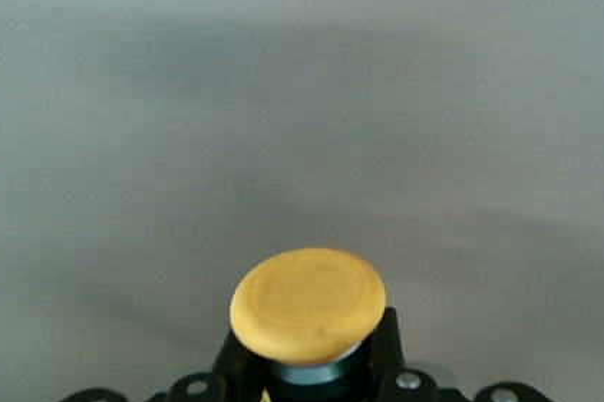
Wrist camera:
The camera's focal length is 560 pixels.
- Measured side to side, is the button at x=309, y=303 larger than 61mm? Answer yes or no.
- no
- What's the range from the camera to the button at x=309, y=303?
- 141mm
